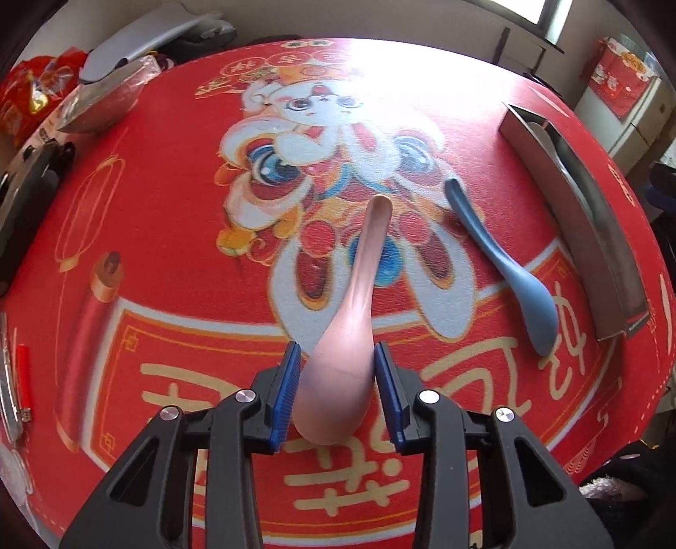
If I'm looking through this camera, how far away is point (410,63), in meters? Looks like 0.305 m.
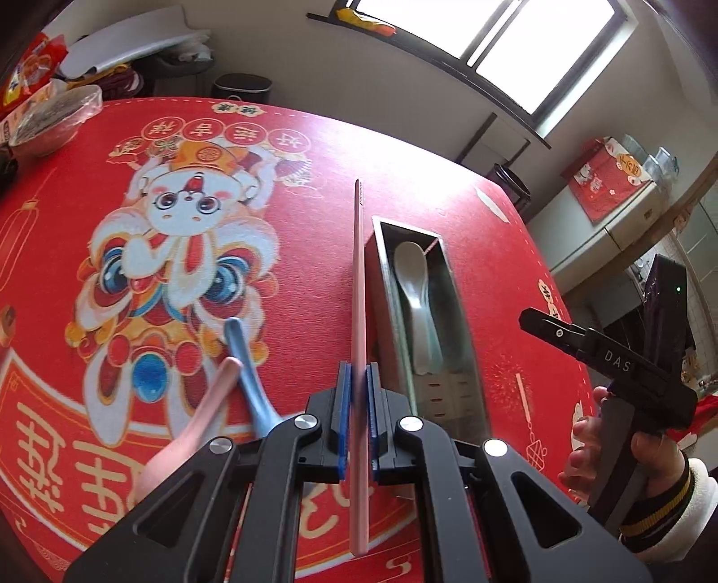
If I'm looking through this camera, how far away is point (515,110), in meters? Looks like 1.175 m.
